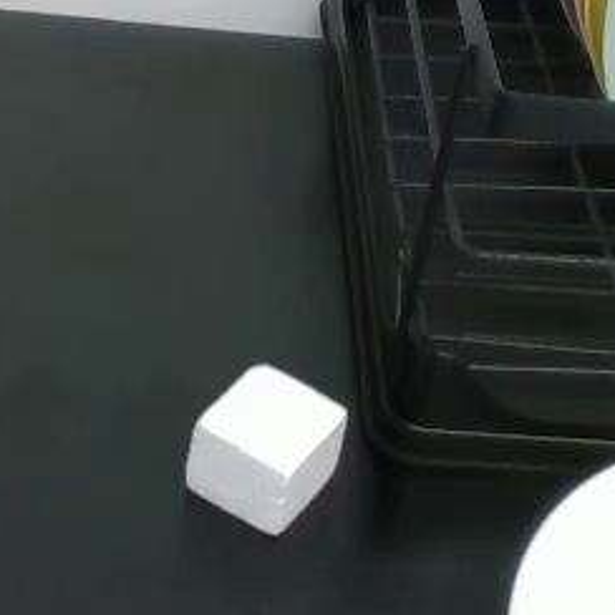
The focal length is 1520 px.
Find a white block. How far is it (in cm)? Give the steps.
Position in the image: (268, 439)
Edge pixels: (229, 510), (302, 383)
Apparent span = √((302 − 229)² + (510 − 383)²) = 146 px
True span ≈ 4.5 cm
Depth = focal length × true span ÷ apparent span = 1520 × 4.5 ÷ 146 = 46.8 cm
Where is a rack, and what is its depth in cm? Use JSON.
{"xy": [553, 321], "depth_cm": 54.0}
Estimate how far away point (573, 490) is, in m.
0.488
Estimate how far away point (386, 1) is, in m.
0.689
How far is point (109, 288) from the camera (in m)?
0.542
